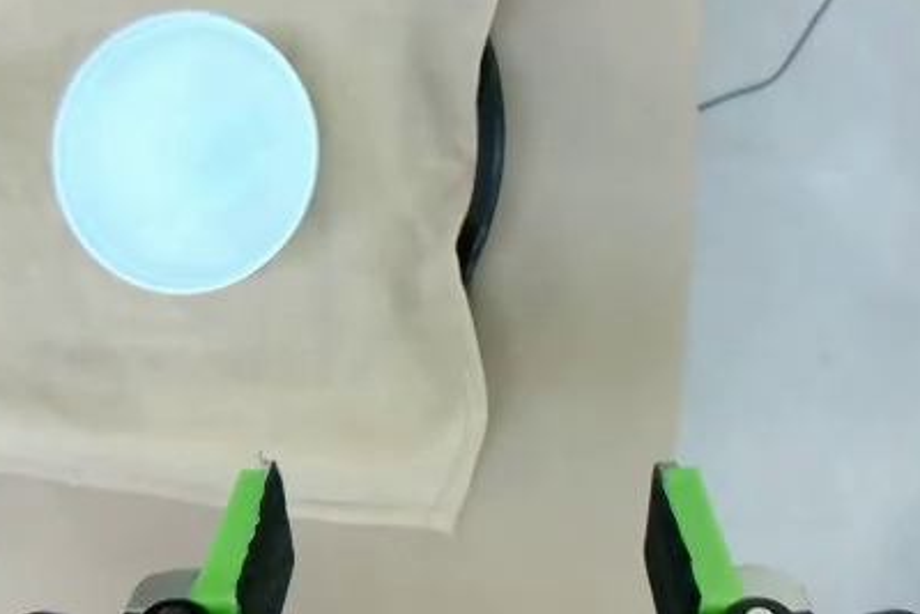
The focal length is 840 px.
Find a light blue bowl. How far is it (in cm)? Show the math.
Location: (185, 155)
Edges: (186, 12), (186, 293)
Size in pixels = 293 - 12 = 281 px
Real size ≈ 11.3 cm
Depth = focal length · real size / size in pixels = 840 · 11.3 / 281 = 33.8 cm
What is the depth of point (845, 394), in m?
1.291
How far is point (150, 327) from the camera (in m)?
0.379
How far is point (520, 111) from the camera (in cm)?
37.2
